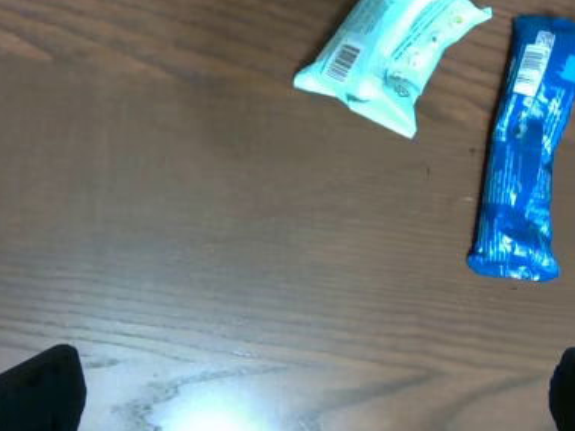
How far away does the point at x=451, y=324 sit from the point where this was shot, in cm? No need to be exact. Leave out the unit.
35

How far away from the viewer does the point at x=305, y=66 sit, in cm? No need to be exact. Leave out the unit.
33

Along the viewing direction, how far away is the point at x=307, y=279, in cm? No need to be exact. Leave out the unit.
34

From the camera's point of view, is the point at x=393, y=225 more than 16 centimetres away?
Yes

